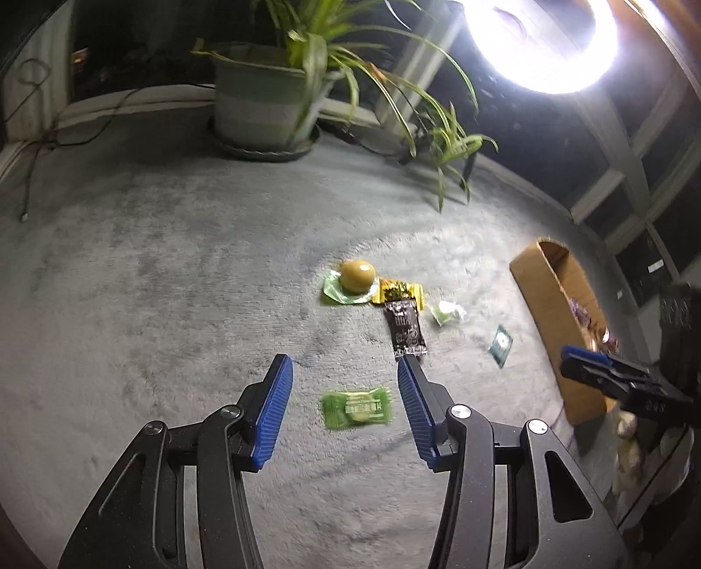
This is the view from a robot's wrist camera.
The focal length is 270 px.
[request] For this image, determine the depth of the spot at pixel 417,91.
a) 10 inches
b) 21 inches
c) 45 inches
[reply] a
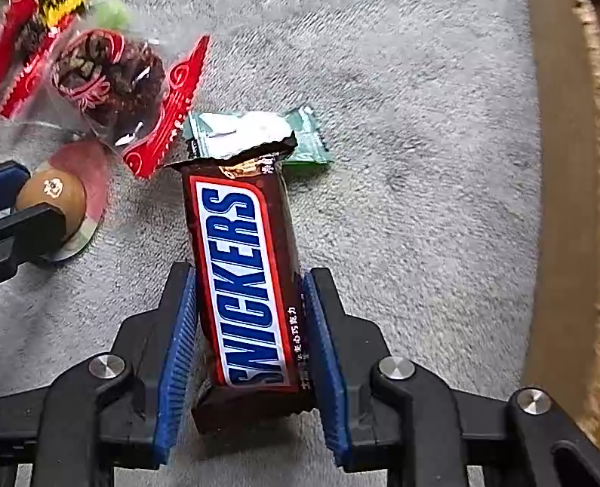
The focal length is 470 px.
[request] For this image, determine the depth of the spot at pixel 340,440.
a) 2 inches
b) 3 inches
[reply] b
